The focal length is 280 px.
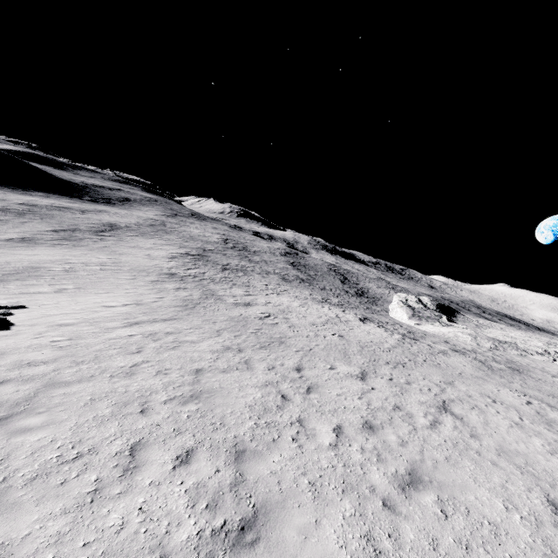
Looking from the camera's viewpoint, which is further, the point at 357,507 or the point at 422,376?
the point at 422,376

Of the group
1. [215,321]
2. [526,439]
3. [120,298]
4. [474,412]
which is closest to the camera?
[526,439]

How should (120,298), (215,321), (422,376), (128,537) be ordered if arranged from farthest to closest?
1. (120,298)
2. (215,321)
3. (422,376)
4. (128,537)

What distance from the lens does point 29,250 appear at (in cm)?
3322

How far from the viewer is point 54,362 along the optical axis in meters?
9.09

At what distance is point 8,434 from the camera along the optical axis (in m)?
5.79

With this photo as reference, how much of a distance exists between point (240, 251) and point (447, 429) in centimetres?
6649

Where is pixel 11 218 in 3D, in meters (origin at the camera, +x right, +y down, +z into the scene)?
(-44.42, -10.07, 46.38)

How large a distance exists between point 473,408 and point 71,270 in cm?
3359

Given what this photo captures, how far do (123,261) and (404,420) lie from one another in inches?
1483

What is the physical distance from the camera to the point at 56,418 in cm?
644

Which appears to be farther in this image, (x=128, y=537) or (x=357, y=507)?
(x=357, y=507)

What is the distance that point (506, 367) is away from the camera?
2047 cm

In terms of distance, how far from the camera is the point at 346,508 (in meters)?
5.21

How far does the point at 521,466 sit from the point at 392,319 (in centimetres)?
3784

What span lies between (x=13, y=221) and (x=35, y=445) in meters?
56.5

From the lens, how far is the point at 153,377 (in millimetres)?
8945

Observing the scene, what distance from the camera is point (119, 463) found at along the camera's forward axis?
214 inches

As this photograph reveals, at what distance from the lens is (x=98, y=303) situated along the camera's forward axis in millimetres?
17797

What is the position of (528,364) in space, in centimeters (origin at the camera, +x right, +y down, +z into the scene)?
(2219, 755, 2478)

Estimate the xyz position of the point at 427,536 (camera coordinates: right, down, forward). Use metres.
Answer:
(2.62, 4.54, 4.92)

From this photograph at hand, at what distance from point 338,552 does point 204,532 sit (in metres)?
2.13

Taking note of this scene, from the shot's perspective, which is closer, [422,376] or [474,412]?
[474,412]
